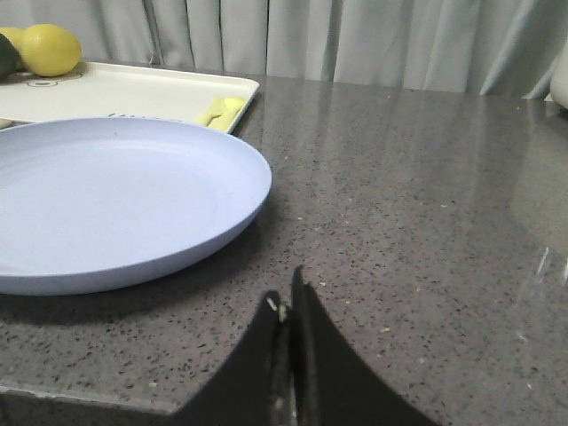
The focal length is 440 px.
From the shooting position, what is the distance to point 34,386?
6.99 inches

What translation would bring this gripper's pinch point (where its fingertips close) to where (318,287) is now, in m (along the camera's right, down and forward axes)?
(0.018, 0.015, 0.127)

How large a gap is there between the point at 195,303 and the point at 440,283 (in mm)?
140

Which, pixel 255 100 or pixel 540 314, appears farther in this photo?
pixel 255 100

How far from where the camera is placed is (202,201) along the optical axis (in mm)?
315

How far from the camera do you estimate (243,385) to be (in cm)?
7.1

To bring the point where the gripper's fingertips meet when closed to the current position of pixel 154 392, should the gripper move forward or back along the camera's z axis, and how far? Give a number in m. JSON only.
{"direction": "forward", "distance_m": 0.062}

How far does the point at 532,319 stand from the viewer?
0.766 ft

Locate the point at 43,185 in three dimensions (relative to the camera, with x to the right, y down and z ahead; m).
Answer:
(-0.176, -0.013, 0.327)

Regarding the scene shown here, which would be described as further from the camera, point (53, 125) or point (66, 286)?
point (53, 125)

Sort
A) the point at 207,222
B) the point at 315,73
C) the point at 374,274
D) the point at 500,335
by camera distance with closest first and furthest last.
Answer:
the point at 500,335, the point at 374,274, the point at 207,222, the point at 315,73

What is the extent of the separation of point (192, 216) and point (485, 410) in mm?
200

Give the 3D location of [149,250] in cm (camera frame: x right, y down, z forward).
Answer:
(-7.8, 2.8, 25.8)

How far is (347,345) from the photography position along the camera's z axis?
0.277 ft

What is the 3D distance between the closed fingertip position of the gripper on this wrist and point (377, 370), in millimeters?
98

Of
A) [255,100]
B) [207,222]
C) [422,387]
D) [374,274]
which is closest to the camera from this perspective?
[422,387]

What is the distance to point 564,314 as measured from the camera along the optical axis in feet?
0.781

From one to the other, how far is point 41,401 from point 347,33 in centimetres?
63.0

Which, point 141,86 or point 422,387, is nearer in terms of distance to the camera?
point 422,387

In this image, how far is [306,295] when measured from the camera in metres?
0.107

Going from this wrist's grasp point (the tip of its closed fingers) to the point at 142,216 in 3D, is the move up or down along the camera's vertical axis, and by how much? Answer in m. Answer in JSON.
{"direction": "up", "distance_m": 0.022}

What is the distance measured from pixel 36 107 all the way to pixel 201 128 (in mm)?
232

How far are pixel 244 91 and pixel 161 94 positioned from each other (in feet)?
0.359

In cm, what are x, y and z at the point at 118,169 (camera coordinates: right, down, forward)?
(-13.1, -2.6, 35.4)

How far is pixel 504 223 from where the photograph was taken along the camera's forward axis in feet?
1.063

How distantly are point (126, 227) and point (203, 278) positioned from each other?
0.072 m

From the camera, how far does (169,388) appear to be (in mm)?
181
